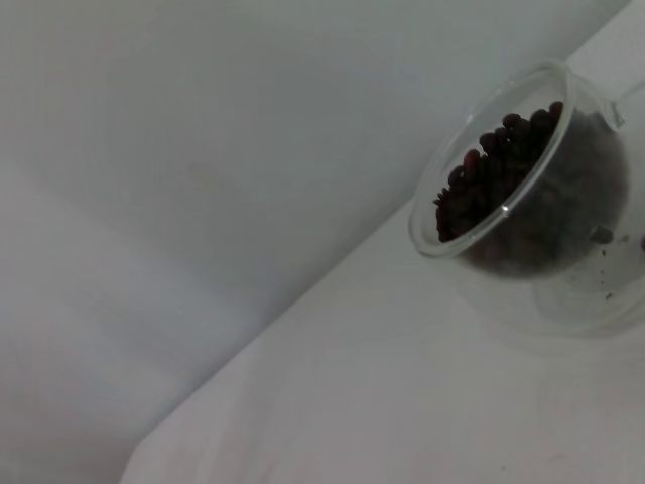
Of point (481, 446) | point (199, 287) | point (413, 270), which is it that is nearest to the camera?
point (481, 446)

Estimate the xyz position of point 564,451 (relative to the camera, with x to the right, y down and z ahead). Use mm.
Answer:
(96, 85, 252)

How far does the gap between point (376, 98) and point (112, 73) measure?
205 mm

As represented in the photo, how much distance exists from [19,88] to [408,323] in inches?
13.99

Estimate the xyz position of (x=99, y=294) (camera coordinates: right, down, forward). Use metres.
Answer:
(-0.243, 0.054, 0.648)

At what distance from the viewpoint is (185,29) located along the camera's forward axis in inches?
17.71

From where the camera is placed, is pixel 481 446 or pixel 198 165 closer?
pixel 481 446

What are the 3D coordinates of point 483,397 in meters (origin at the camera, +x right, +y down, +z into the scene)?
(0.078, 0.079, 0.312)

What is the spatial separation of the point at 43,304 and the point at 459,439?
51.1cm

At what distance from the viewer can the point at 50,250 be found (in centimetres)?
60.8

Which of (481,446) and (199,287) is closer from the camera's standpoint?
(481,446)

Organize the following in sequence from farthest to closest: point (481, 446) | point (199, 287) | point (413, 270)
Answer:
point (199, 287), point (413, 270), point (481, 446)

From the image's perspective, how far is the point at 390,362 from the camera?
1.349 feet

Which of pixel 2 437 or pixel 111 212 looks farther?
pixel 2 437

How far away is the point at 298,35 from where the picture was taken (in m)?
0.449

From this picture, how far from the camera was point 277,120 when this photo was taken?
0.497m

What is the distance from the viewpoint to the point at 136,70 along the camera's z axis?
0.473 meters

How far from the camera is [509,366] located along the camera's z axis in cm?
30.8

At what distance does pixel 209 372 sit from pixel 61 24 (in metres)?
0.425

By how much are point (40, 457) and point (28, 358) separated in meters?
0.241

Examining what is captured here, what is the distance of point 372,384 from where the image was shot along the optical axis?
0.417 metres

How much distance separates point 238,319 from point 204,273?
0.074 metres

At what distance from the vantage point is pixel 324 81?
471 mm
